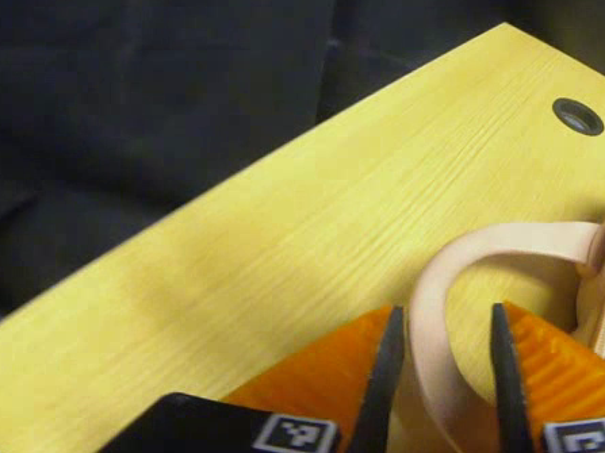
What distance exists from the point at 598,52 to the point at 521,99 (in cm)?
13.2

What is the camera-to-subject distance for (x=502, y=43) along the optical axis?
1.141ft

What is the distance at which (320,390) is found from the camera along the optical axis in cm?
9.9

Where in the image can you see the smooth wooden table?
(251, 249)

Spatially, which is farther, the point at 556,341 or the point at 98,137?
the point at 98,137

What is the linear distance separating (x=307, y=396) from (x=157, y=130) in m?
0.469

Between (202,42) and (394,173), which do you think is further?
(202,42)

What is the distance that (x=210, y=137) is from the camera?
52.7 cm

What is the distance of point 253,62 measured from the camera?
18.00 inches

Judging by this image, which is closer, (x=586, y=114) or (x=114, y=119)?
(x=586, y=114)

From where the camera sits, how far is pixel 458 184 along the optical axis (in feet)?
0.856

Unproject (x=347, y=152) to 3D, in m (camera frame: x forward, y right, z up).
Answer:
(0.272, 0.028, 0.054)

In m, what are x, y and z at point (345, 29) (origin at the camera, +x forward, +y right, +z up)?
(0.481, 0.041, 0.275)

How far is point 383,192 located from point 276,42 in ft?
0.954

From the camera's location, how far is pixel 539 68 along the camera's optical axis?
0.332 meters

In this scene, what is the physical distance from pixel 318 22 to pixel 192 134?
217 mm

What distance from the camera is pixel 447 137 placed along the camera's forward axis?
0.282 metres

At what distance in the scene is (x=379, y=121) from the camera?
28.7 centimetres
